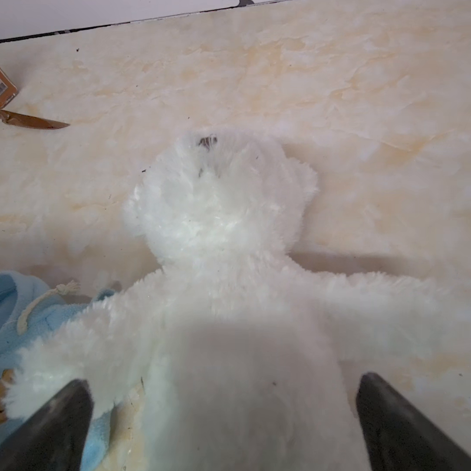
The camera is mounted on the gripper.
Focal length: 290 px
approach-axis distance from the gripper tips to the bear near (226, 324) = 58 millimeters
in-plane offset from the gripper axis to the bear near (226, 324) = 4 millimeters to the right, 31 millimeters down
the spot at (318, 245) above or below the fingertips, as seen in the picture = above
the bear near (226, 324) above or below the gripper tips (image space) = above
